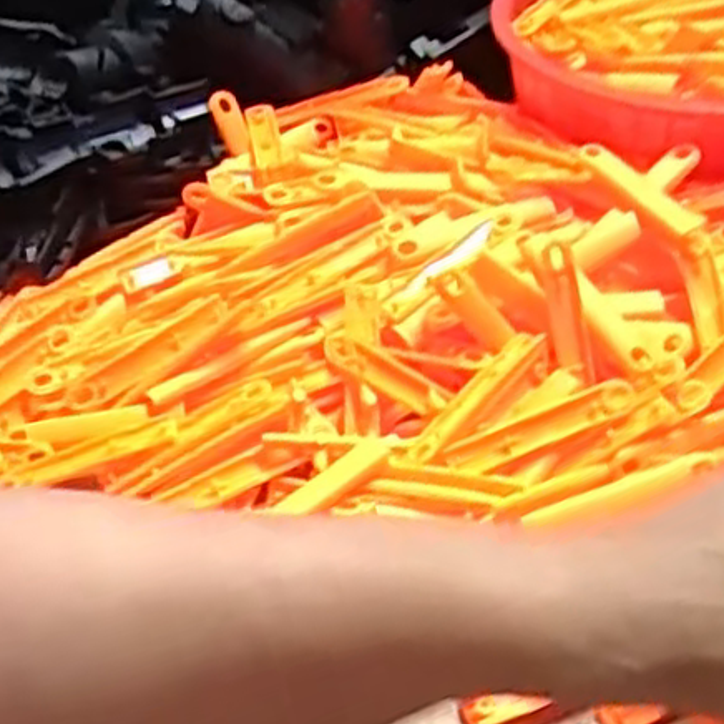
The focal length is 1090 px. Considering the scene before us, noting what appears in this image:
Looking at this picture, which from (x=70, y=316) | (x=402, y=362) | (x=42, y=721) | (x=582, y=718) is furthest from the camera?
(x=70, y=316)

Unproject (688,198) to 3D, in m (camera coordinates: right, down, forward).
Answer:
(0.144, -0.072, 0.480)

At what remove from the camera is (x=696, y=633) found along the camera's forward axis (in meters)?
0.245

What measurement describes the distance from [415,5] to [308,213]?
0.508ft

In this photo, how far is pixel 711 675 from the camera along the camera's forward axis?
24.6cm

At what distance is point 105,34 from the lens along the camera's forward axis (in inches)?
21.78

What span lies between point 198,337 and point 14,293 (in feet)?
0.329

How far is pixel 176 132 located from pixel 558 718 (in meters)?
0.333

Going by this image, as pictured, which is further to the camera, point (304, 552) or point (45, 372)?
point (45, 372)

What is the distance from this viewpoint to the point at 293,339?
45.7 centimetres

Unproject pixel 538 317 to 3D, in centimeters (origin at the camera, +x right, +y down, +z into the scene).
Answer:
(7.2, -1.8, 44.3)

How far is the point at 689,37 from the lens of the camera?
0.514 metres

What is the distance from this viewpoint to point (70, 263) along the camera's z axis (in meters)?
0.513

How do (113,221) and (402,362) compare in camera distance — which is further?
(113,221)

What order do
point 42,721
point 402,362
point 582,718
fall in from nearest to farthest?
point 42,721 → point 582,718 → point 402,362

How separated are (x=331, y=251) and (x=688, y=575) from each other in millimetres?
258

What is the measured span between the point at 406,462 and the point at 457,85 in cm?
24.1

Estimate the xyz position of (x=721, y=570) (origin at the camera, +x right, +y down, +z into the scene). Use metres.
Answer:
(0.085, 0.049, 0.255)

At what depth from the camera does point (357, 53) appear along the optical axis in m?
0.560

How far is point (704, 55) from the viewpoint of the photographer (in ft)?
1.668

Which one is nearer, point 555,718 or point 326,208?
point 555,718

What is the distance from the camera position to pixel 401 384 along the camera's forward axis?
1.426ft

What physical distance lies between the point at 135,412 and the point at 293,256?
97 mm
